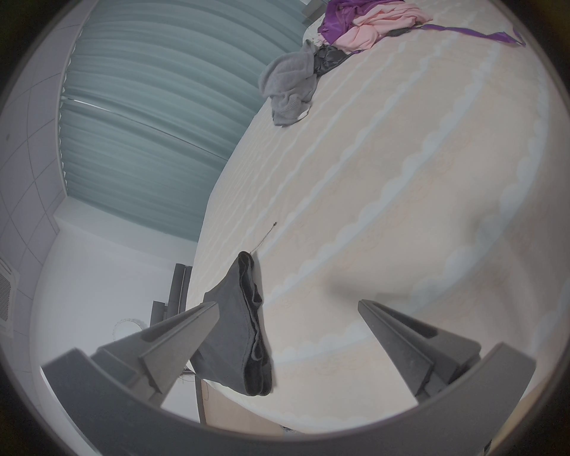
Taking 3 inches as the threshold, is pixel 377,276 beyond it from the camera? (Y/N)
Y

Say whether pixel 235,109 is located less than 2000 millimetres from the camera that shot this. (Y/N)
Y

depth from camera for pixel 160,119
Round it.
103 centimetres

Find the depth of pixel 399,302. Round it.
8 centimetres

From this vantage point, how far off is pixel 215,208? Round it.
83 centimetres

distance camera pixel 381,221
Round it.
11 centimetres

